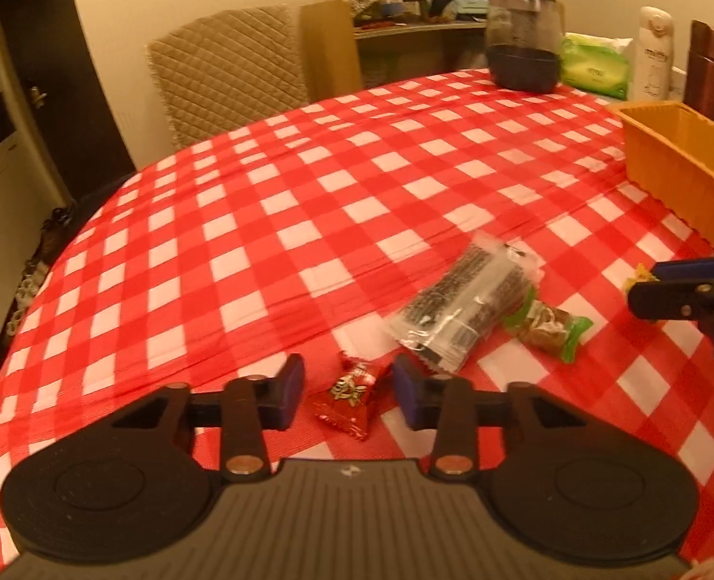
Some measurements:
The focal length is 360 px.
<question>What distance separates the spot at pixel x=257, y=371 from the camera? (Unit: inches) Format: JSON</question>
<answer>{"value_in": 7.1}</answer>
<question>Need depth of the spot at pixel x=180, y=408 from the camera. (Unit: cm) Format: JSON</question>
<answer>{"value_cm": 7.9}</answer>
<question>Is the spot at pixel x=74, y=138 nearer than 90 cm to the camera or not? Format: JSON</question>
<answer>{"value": false}</answer>
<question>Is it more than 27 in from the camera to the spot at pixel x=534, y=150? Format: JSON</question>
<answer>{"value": false}</answer>
